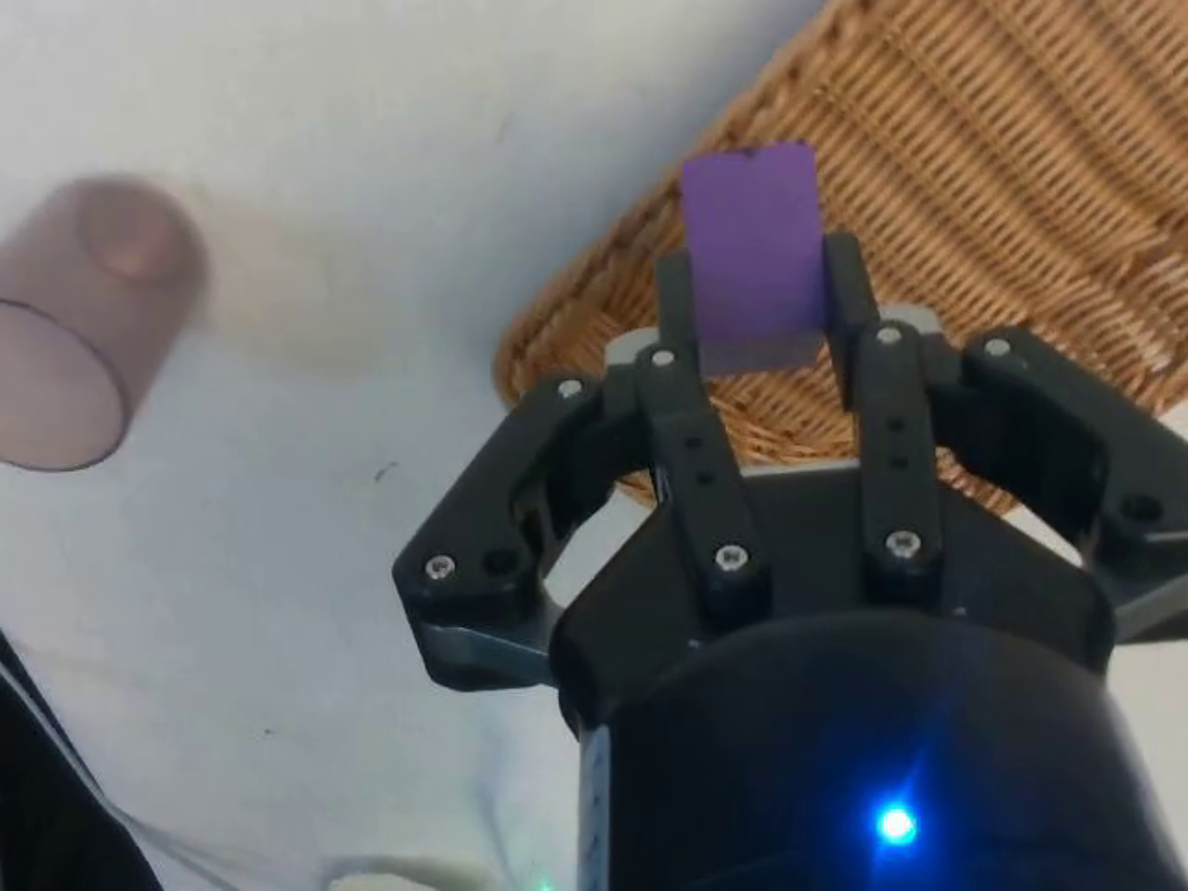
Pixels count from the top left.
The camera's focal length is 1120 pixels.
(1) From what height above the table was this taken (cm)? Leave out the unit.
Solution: 37.8
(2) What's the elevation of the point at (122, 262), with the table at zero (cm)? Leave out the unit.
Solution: 4.9
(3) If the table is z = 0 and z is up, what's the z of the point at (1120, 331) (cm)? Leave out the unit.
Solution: 2.6
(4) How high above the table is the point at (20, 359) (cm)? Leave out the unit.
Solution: 10.0
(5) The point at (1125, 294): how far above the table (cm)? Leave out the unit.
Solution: 1.5
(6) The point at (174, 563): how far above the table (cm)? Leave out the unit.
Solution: 0.0
